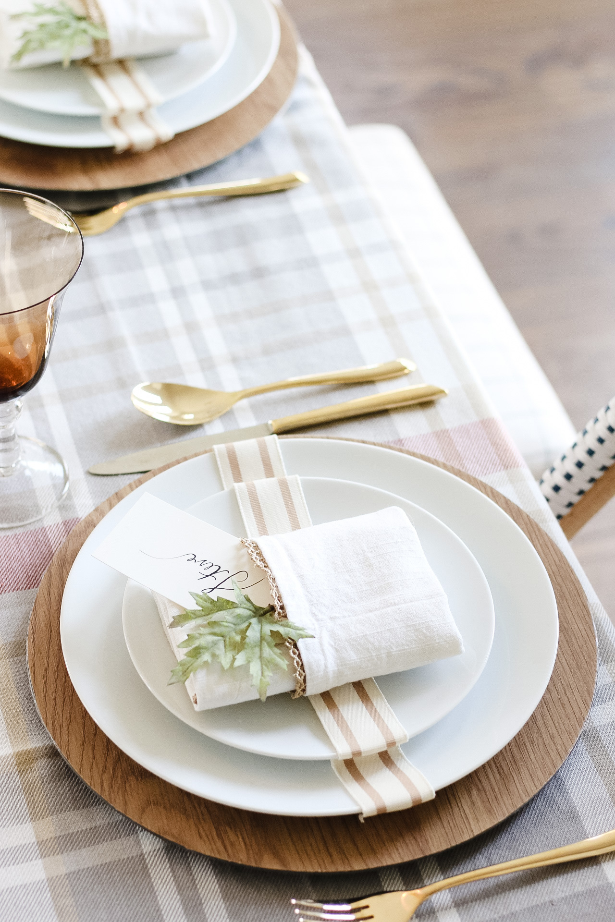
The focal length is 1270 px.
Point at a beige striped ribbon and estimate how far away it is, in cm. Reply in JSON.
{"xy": [350, 701], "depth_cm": 66.9}
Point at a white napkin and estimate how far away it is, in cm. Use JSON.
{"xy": [342, 609], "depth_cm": 67.7}
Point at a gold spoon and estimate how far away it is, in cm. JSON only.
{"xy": [224, 400], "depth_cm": 87.5}
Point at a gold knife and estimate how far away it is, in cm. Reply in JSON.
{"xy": [268, 429], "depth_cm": 84.2}
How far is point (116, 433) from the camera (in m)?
0.858
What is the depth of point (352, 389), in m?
0.892
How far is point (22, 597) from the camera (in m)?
0.759
